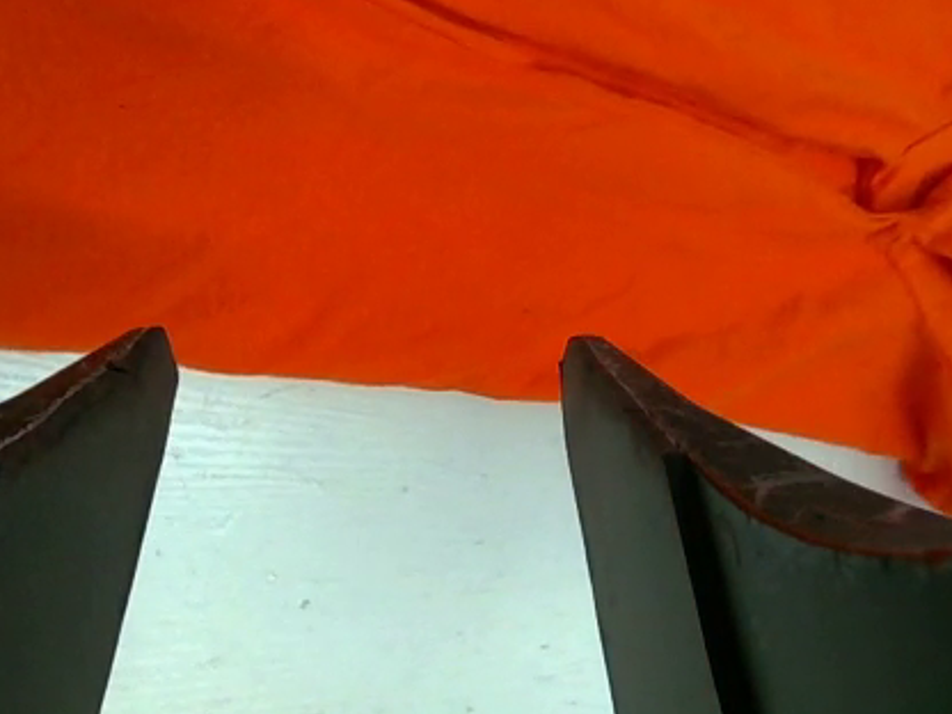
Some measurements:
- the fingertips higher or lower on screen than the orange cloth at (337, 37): lower
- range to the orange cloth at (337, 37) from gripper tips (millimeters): 115
